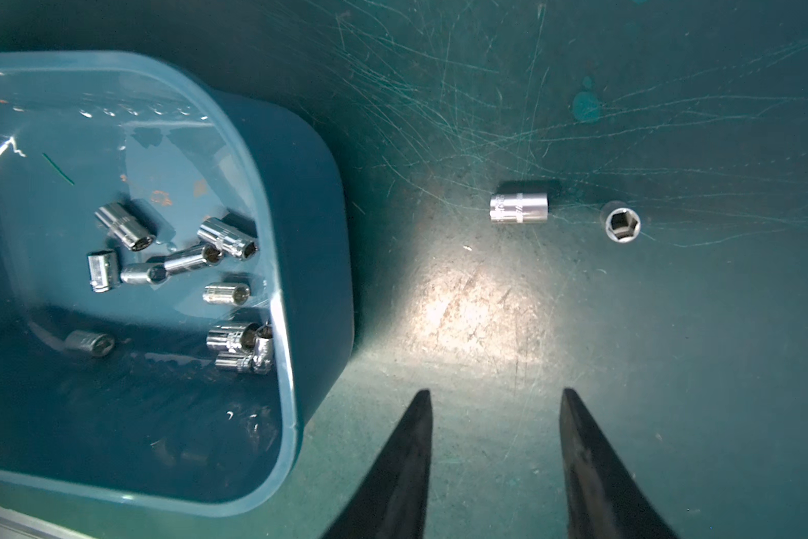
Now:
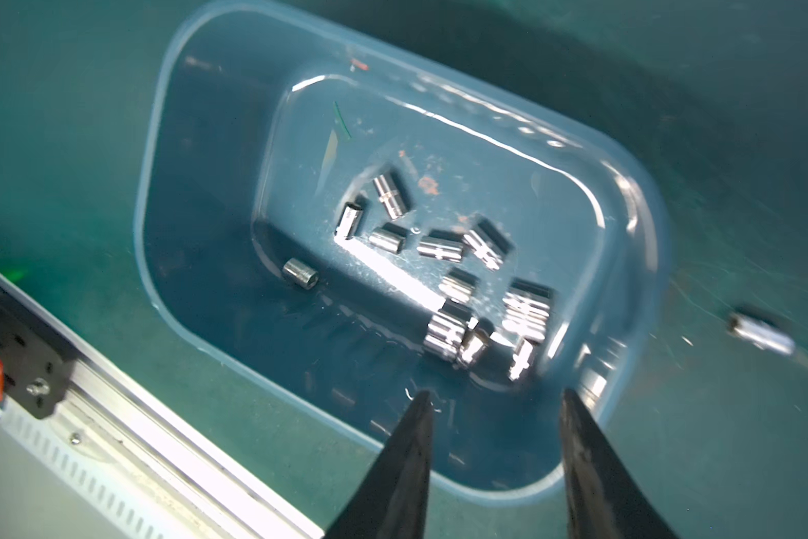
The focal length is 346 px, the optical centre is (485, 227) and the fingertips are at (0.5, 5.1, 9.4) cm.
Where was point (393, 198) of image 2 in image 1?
[123, 226]
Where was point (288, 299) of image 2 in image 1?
[98, 375]
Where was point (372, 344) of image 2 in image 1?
[186, 387]
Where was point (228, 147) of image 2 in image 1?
out of view
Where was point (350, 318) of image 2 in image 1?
[153, 369]
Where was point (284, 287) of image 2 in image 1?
[87, 365]
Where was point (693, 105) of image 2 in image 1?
out of view
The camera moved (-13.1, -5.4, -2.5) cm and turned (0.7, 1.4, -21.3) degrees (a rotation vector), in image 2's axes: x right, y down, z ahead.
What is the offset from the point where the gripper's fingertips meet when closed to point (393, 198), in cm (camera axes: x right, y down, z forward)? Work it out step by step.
Same point in image 1: (123, 226)
Lens distortion: small
With the camera's turn undone = (123, 226) rotated by (-0.7, -1.4, 21.3) degrees = (131, 94)
Disparity in x = 131 - 393 = -262 px
Pixels from centre = 131 - 485 = -354 px
Depth = (focal length × move right - pixels from centre × move ahead) / disparity = (346 × (-13.1) - (-354) × (-2.5)) / (-262) = (-4532.6 - 885) / (-262) = -5417.6 / (-262) = 20.7 cm
Right of the camera = (x - centre x) × depth / focal length = (393 - 485) × 20.7 / 346 = -5.5 cm
Down from the camera = (y - centre y) × depth / focal length = (198 - 227) × 20.7 / 346 = -1.7 cm
Offset = (right, down, depth) - fingertips = (-5.5, -1.7, 20.7) - (0.5, 5.1, 9.4) = (-6.0, -6.8, 11.3) cm
Would the fingertips close on that exact spot? no
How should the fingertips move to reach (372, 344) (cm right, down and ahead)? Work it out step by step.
Same point in image 1: (186, 387)
Lens distortion: small
With the camera's turn undone = (186, 387) rotated by (-0.7, -1.4, 21.3) degrees = (130, 271)
Disparity in x = 130 - 372 = -242 px
Pixels from centre = 130 - 485 = -355 px
Depth = (focal length × move right - pixels from centre × move ahead) / disparity = (346 × (-13.1) - (-355) × (-2.5)) / (-242) = (-4532.6 - 887.5) / (-242) = -5420.1 / (-242) = 22.4 cm
Right of the camera ≈ -7.3 cm
Down from the camera ≈ 7.1 cm
Offset = (right, down, depth) - fingertips = (-7.3, 7.1, 22.4) - (0.5, 5.1, 9.4) = (-7.8, 2.0, 13.0) cm
Would the fingertips close on that exact spot? no
